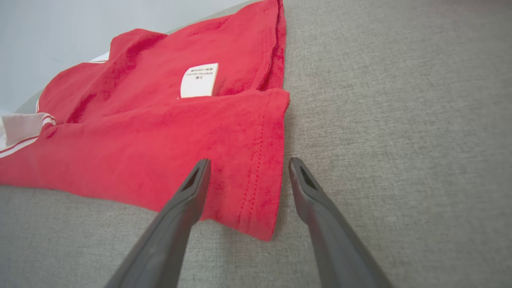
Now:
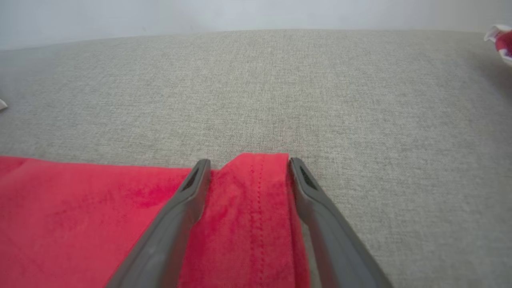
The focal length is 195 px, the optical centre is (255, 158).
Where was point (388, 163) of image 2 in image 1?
[319, 9]
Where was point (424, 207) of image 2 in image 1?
[336, 15]
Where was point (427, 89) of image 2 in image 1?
out of view
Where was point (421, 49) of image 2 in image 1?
out of view
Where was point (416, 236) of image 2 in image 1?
[331, 23]
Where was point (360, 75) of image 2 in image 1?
out of view
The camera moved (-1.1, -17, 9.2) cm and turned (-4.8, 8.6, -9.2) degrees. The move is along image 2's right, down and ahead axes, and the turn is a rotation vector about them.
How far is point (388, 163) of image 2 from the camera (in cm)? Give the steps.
Same point in image 1: (319, 9)
Lens distortion: small
With the camera's turn undone = (319, 9) rotated by (4.8, -8.6, 9.2) degrees = (315, 0)
Shift in y = 0 - 163 = -163 px
Pixels from centre = 0 - 158 = -158 px
Depth = (focal length * move down - pixels from centre * move ahead) / shift = (195 * (-17) - (-158) * 9.2) / (-163) = (-3315 - (-1453.6)) / (-163) = -1861.4 / (-163) = 11.4 cm
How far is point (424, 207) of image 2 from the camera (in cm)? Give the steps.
Same point in image 1: (336, 15)
Lens distortion: too large to triangulate
Depth by eye ~ 9.7 cm
